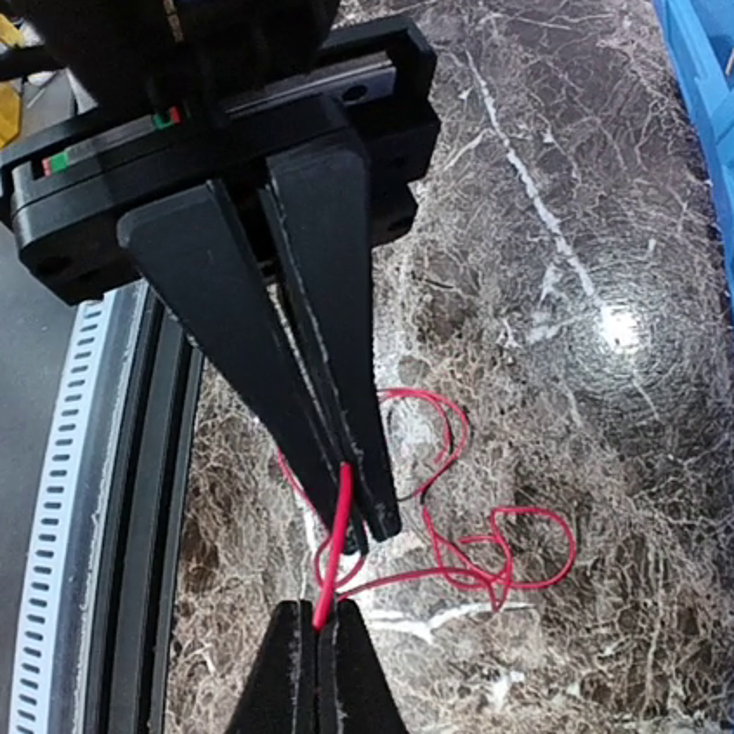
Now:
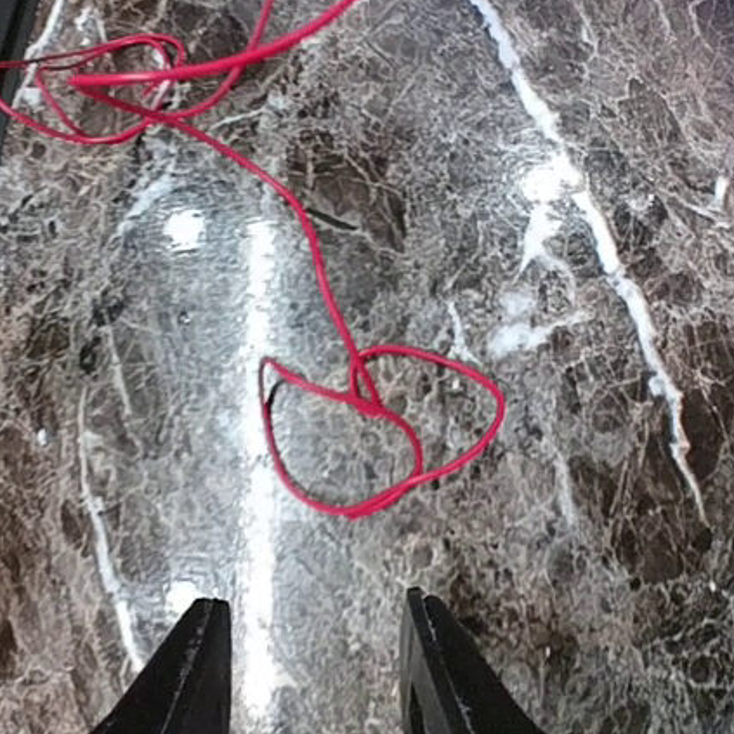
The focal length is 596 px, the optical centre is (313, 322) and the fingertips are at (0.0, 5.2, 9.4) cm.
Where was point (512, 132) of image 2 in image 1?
[534, 231]
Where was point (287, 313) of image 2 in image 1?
[416, 333]
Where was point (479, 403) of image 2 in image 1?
[523, 368]
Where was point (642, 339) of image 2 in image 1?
[610, 326]
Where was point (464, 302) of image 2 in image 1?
[512, 319]
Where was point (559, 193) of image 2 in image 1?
[560, 259]
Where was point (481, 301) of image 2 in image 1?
[521, 317]
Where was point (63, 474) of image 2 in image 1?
[272, 439]
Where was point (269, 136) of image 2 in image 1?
[402, 243]
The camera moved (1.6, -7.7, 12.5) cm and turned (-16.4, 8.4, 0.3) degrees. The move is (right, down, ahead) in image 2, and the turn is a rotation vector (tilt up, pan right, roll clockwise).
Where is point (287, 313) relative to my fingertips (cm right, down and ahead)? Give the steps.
Match in image 1: (416, 333)
Lens distortion: small
Corrected for the turn = (416, 333) rotated by (16.4, -8.4, -0.3) degrees = (329, 159)
Parallax in y = 159 − 313 = -154 px
Pixels from centre = 159 − 322 = -163 px
Depth = (focal length × move down − pixels from centre × move ahead) ÷ parallax = (596 × (-7.7) − (-163) × 12.5) ÷ (-154) = (-4589.2 − (-2037.5)) ÷ (-154) = -2551.7 ÷ (-154) = 16.6 cm
Right of the camera = (x − centre x) × depth ÷ focal length = (287 − 313) × 16.6 ÷ 596 = -0.7 cm
Down from the camera = (y − centre y) × depth ÷ focal length = (313 − 322) × 16.6 ÷ 596 = -0.3 cm
From the fingertips = (right, down, depth) − fingertips = (-0.7, -0.3, 16.6) − (0.0, 5.2, 9.4) = (-0.7, -5.5, 7.2) cm
If I closed now, would that point be between the fingertips? no
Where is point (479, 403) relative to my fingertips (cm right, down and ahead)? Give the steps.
Match in image 1: (523, 368)
Lens distortion: small
Corrected for the turn = (523, 368) rotated by (16.4, -8.4, -0.3) degrees = (431, 196)
Parallax in y = 196 − 403 = -207 px
Pixels from centre = 196 − 322 = -126 px
Depth = (focal length × move down − pixels from centre × move ahead) ÷ parallax = (596 × (-7.7) − (-126) × 12.5) ÷ (-207) = (-4589.2 − (-1575)) ÷ (-207) = -3014.2 ÷ (-207) = 14.6 cm
Right of the camera ≈ 4.2 cm
Down from the camera ≈ 2.0 cm
From the fingertips = (right, down, depth) − fingertips = (4.2, 2.0, 14.6) − (0.0, 5.2, 9.4) = (4.2, -3.2, 5.2) cm
If I closed now, would that point be between the fingertips? no
